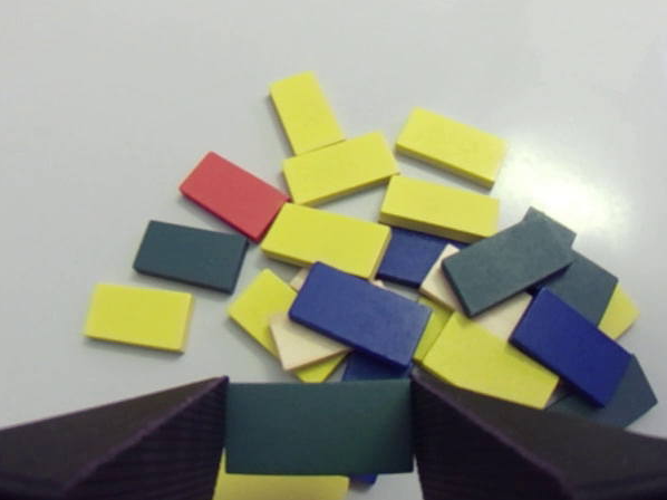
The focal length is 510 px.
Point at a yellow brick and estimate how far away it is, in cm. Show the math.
Pixel: (136, 317)
Edges: (134, 344), (142, 288)
Apparent size = √((142 − 134)² + (344 − 288)²) = 57 px
Real size ≈ 2.1 cm
Depth = focal length × real size ÷ apparent size = 510 × 2.1 ÷ 57 = 18.8 cm
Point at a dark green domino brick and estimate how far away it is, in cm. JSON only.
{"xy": [329, 429], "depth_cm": 13.0}
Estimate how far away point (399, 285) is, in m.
0.175
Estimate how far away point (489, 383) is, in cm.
15.0
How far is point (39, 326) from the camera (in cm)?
18.7
